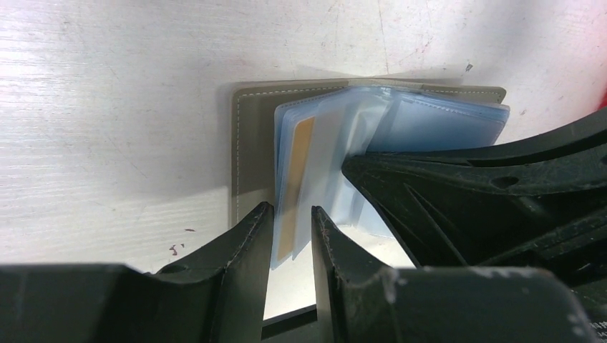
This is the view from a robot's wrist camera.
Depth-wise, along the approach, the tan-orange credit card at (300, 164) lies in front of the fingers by 0.017 m.
